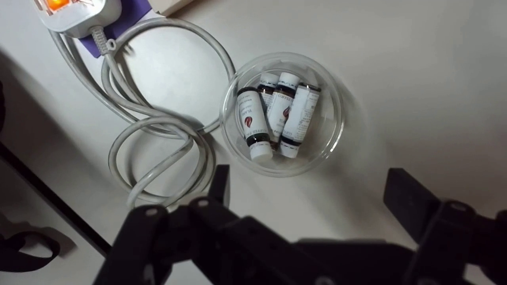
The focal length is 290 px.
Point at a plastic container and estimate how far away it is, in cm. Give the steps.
Pixel: (279, 62)
Edge pixels: (278, 52), (285, 177)
Size in the image = √((285 - 278)² + (177 - 52)²) = 125 px
Actual size ≈ 14.5 cm
Distance from the camera = focal length · actual size / size in the image = 290 · 14.5 / 125 = 33.6 cm
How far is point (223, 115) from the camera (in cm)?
34.3
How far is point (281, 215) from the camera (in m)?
0.372
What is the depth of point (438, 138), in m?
0.349
